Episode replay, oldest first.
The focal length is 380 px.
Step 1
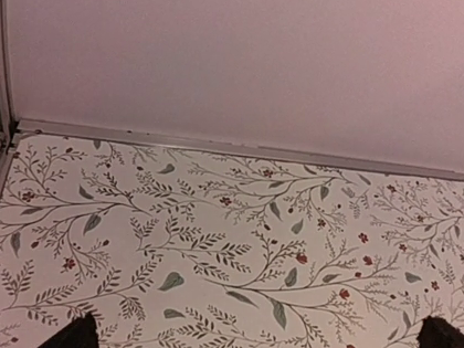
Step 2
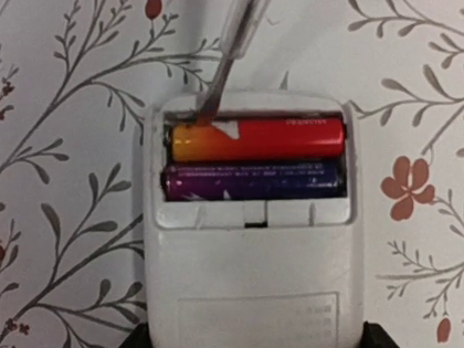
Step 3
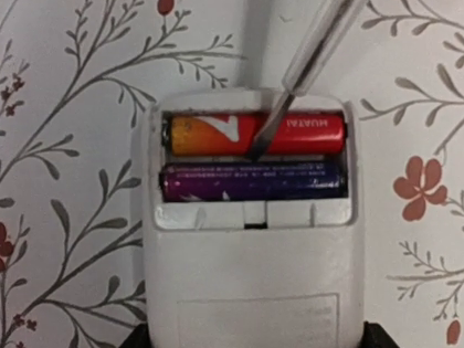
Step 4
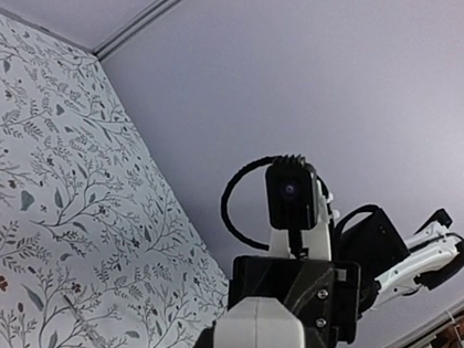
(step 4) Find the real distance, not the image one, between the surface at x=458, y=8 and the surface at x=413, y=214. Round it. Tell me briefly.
Just about 52 cm.
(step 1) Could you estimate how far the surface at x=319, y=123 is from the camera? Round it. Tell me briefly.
Roughly 59 cm.
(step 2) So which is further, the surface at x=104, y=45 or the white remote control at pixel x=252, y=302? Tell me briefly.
the surface at x=104, y=45
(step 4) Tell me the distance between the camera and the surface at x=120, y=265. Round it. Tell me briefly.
Around 50 cm.
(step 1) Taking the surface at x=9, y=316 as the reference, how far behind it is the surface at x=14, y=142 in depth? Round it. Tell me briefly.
Just about 16 cm.
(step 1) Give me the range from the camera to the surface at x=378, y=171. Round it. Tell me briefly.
Approximately 65 cm.
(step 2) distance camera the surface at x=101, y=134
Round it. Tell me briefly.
Somewhere near 10 cm.
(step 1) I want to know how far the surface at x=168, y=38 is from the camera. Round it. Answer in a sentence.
The camera is 45 cm from the surface at x=168, y=38.
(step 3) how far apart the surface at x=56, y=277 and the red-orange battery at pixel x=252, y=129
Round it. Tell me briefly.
About 7 cm, straight-line.
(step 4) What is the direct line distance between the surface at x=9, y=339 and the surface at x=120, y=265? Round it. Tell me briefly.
Around 23 cm.
